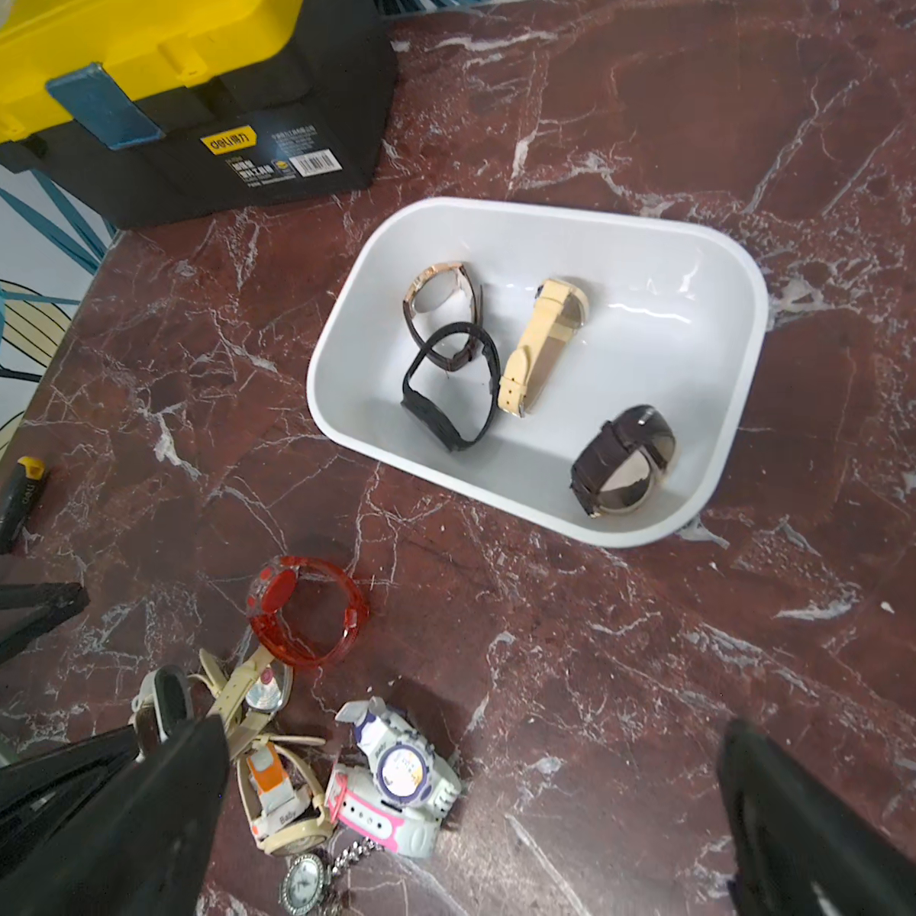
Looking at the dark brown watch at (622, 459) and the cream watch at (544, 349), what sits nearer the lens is the dark brown watch.
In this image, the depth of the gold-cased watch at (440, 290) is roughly 371 mm.
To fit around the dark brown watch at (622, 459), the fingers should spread 61 mm.
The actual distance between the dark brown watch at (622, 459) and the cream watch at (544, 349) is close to 105 mm.
